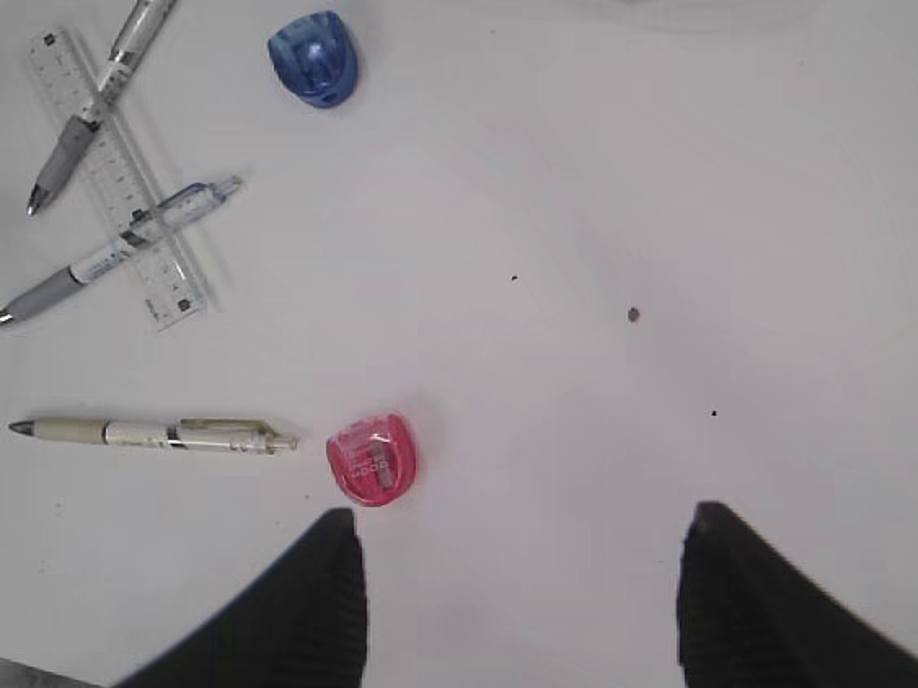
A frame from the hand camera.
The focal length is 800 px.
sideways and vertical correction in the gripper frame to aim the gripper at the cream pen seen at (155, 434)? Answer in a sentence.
In the gripper frame, pointing the fingers straight at the cream pen seen at (155, 434) calls for a shift of 0.172 m left and 0.122 m down.
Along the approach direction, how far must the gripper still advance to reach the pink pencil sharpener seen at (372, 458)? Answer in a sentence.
The along-axis distance from the fingertips to the pink pencil sharpener seen at (372, 458) works out to 0.221 m.
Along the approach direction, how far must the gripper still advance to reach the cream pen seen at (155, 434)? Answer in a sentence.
The along-axis distance from the fingertips to the cream pen seen at (155, 434) works out to 0.248 m.
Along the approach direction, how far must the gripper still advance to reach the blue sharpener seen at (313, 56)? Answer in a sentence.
The along-axis distance from the fingertips to the blue sharpener seen at (313, 56) works out to 0.305 m.
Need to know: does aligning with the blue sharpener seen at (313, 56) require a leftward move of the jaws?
yes
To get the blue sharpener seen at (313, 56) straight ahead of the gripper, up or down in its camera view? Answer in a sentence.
To line up on the blue sharpener seen at (313, 56), the camera view shows the gripper should go up.
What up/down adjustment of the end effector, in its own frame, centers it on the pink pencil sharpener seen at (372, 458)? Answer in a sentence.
The gripper's vertical error to the pink pencil sharpener seen at (372, 458), expressed in its own frame, is 0.122 m down.
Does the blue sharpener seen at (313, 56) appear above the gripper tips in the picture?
Yes.
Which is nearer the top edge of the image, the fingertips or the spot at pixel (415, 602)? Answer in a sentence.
The fingertips are closer to the top edge than the spot at pixel (415, 602).
